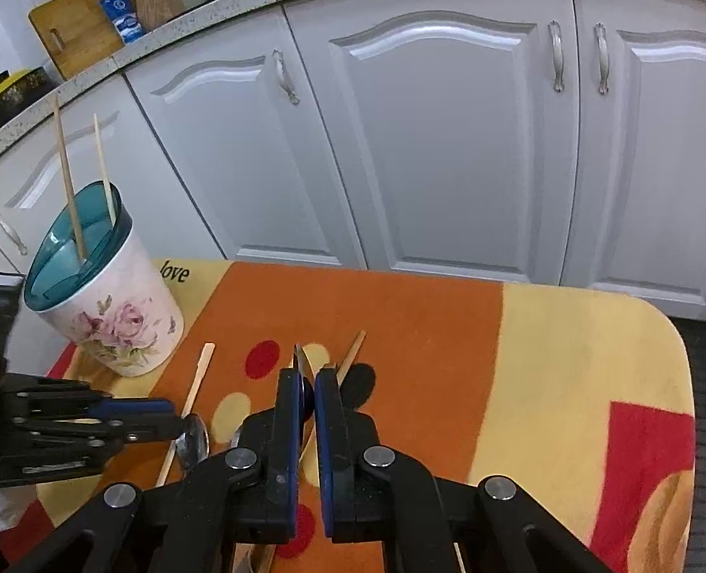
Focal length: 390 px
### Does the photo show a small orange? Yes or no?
No

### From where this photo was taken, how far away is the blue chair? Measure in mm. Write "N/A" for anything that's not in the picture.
N/A

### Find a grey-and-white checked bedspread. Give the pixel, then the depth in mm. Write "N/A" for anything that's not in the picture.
N/A

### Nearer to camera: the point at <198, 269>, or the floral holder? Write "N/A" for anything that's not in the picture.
The floral holder

